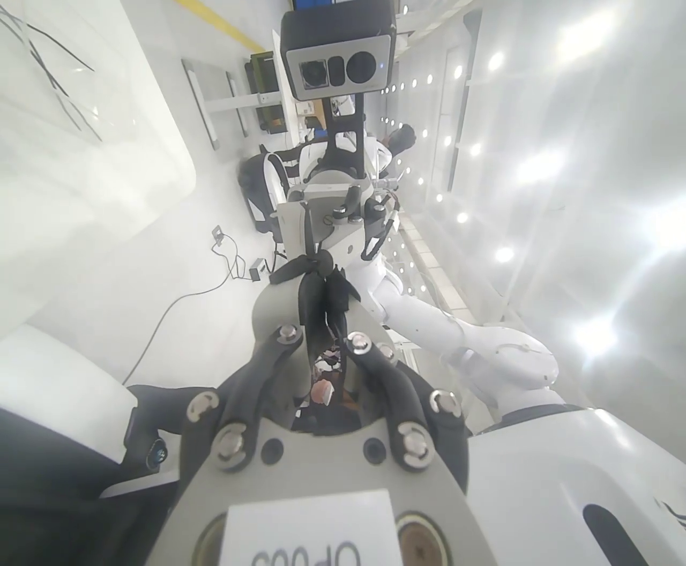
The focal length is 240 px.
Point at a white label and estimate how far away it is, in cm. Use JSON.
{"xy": [310, 528], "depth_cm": 4.6}
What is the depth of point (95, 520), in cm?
44.7
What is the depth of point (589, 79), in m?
2.769
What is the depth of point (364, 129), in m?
0.209
